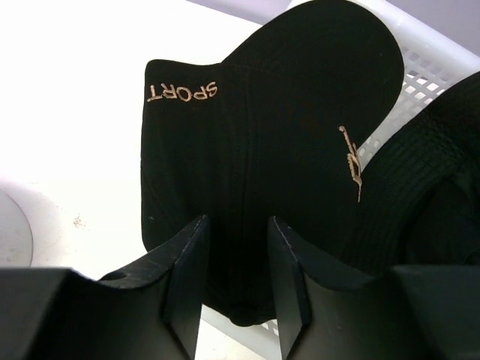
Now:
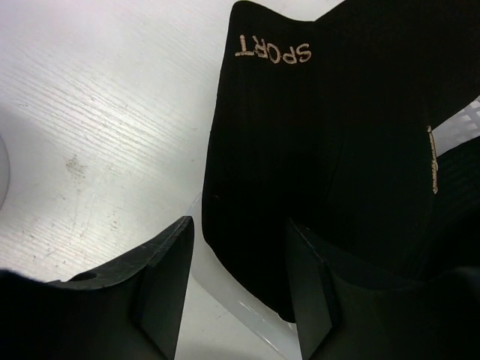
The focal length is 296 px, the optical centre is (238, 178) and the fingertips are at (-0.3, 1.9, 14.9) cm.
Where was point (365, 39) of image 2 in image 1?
[264, 67]
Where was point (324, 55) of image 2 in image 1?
[229, 87]
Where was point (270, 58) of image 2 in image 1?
[180, 98]
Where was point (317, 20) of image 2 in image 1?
[223, 61]
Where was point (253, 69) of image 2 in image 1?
[164, 109]
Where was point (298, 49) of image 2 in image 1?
[208, 87]
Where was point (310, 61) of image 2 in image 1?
[218, 94]
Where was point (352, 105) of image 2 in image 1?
[260, 123]
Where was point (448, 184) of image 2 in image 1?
[400, 165]
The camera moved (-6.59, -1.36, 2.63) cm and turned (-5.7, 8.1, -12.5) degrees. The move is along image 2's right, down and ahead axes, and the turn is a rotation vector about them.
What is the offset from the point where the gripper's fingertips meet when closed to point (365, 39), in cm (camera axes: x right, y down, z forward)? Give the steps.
Match in image 1: (264, 67)
Lens distortion: small
With the camera's turn undone = (264, 67) rotated by (5.7, -8.1, 12.5) degrees = (250, 37)
Shift in x = 250 − 365 = -115 px
Pixels from centre = 250 − 238 = 12 px
Depth = (focal length × move right − pixels from centre × move ahead) / shift = (296 × (-6.59) − 12 × 2.63) / (-115) = (-1950.64 − 31.56) / (-115) = -1982.2 / (-115) = 17.2 cm
Right of the camera ≈ 7.5 cm
Down from the camera ≈ -8.2 cm
Offset = (right, down, depth) − fingertips = (7.5, -8.2, 17.2) − (-0.3, 1.9, 14.9) = (7.8, -10.1, 2.3) cm
Between the fingers? no
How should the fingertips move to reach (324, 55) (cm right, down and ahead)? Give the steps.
Match in image 1: (229, 87)
Lens distortion: small
With the camera's turn undone = (229, 87) rotated by (5.7, -8.1, 12.5) degrees = (210, 48)
Shift in x = 210 − 324 = -114 px
Pixels from centre = 210 − 238 = -28 px
Depth = (focal length × move right − pixels from centre × move ahead) / shift = (296 × (-6.59) − (-28) × 2.63) / (-114) = (-1950.64 − (-73.64)) / (-114) = -1877 / (-114) = 16.5 cm
Right of the camera = (x − centre x) × depth / focal length = (324 − 238) × 16.5 / 296 = 4.8 cm
Down from the camera = (y − centre y) × depth / focal length = (55 − 178) × 16.5 / 296 = -6.9 cm
Offset = (right, down, depth) − fingertips = (4.8, -6.9, 16.5) − (-0.3, 1.9, 14.9) = (5.1, -8.8, 1.6) cm
Between the fingers? no
